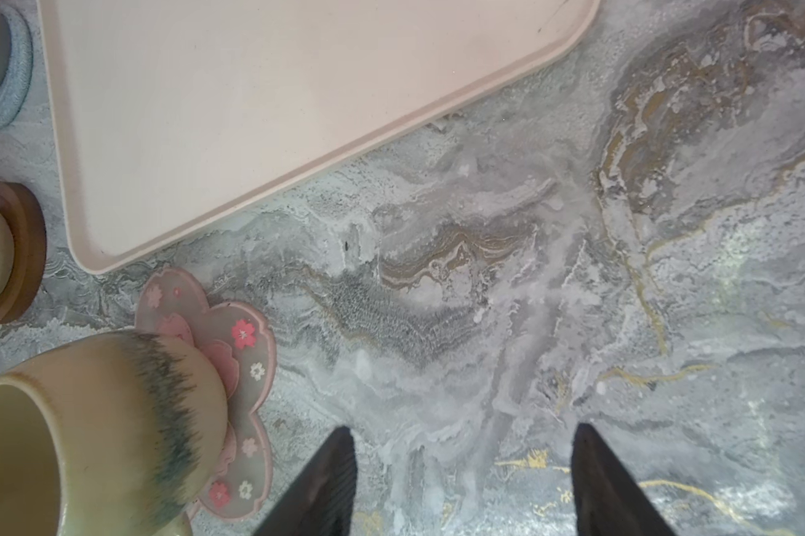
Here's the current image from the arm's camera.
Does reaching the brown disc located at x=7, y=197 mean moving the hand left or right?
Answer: Left, that's it.
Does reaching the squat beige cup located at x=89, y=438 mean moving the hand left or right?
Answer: Left, that's it.
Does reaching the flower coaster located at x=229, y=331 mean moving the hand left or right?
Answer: Left, that's it.
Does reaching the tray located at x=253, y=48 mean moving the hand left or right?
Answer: Left, that's it.
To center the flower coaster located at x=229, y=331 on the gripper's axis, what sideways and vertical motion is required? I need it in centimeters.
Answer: The in-plane displacement from the gripper axis to the flower coaster located at x=229, y=331 amounts to 14.0 centimeters left and 9.0 centimeters down.
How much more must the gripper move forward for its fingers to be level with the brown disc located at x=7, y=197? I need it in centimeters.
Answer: 24.1 centimeters in the pointing direction.
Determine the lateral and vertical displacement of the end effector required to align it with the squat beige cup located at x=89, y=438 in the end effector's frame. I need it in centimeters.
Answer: The gripper should go 15.2 centimeters left and 6.9 centimeters down.
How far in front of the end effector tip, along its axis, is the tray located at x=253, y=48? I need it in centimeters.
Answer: Close to 21.9 centimeters.
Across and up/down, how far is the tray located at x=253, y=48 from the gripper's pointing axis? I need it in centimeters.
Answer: To center the tray located at x=253, y=48 on the tool axis, the gripper moves 12.8 centimeters left and 5.6 centimeters up.
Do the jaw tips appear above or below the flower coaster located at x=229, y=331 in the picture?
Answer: In the picture, the jaw tips are below the flower coaster located at x=229, y=331.
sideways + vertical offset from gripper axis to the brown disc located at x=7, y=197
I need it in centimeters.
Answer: Aligning the claw with the brown disc located at x=7, y=197 in the end effector's frame takes 35.6 centimeters left and 5.1 centimeters down.
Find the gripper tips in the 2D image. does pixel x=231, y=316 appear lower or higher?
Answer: In the 2D image, pixel x=231, y=316 appears higher than the gripper tips.
